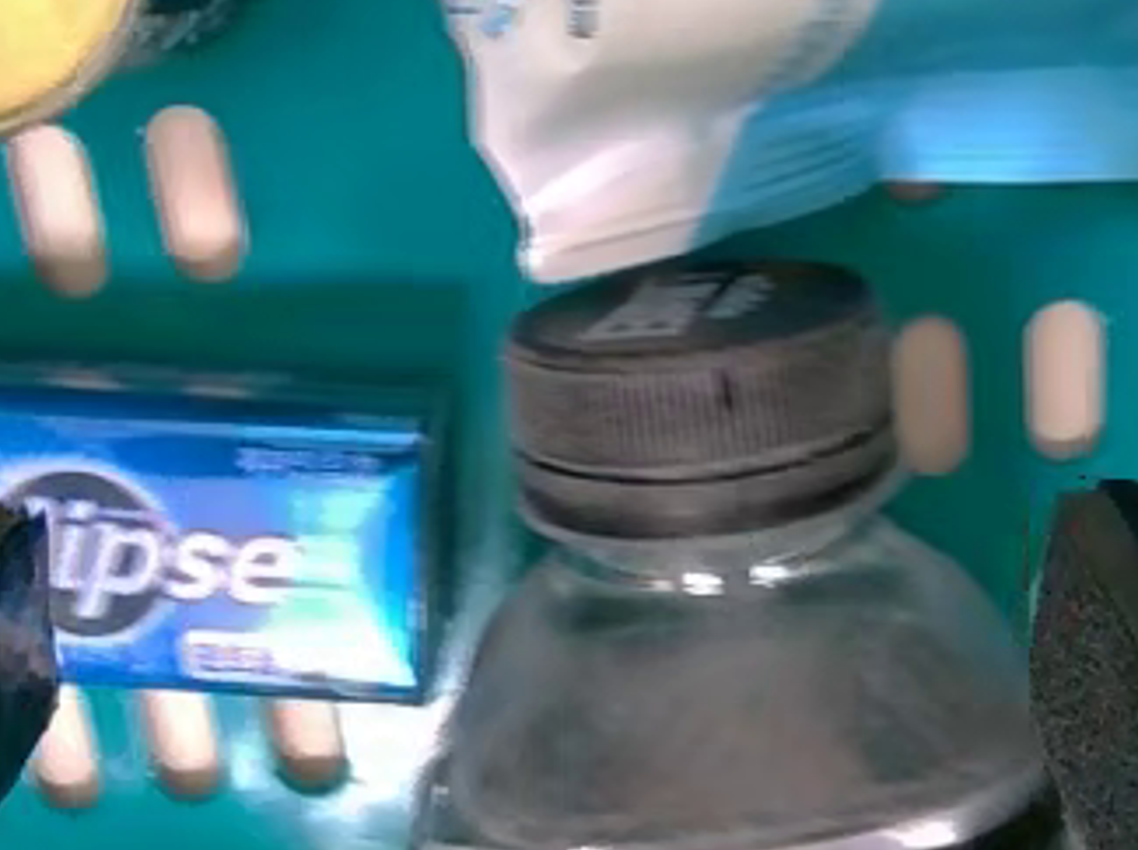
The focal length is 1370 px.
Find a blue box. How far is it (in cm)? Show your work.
Location: (243, 519)
Opposite edges: (99, 684), (115, 366)
Apparent size = √((115 − 99)² + (684 − 366)²) = 318 px
True size ≈ 3.9 cm
Depth = focal length × true size / apparent size = 1370 × 3.9 / 318 = 16.8 cm
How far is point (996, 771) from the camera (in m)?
0.125
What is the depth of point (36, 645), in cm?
11.2
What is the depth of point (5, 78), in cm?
11.9
